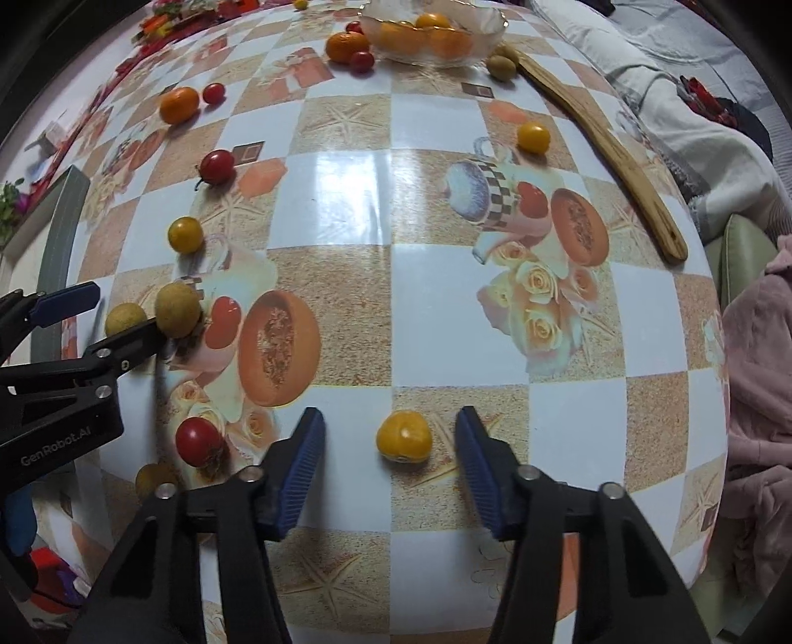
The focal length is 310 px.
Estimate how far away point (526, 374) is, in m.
0.127
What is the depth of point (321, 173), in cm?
15.0
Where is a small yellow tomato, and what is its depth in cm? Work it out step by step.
Pixel: (404, 436)
Edges: (376, 433), (432, 439)
Size in the image = √((432 - 376)² + (439 - 433)²) = 56 px
Physical size ≈ 2.1 cm
Distance = focal length · physical size / size in the image = 310 · 2.1 / 56 = 11.6 cm
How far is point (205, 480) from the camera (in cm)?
11.9
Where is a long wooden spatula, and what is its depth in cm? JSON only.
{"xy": [606, 144], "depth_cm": 14.5}
